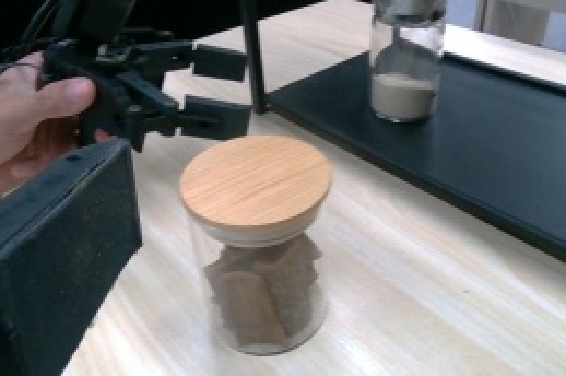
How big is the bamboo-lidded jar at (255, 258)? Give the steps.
True span ≈ 10.4 cm
Endpoints: (255, 136), (255, 353)
Span in pixels = 353 - 136 = 217 px
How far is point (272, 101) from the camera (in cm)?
42.9
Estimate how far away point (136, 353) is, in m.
0.234
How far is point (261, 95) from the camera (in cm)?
43.0
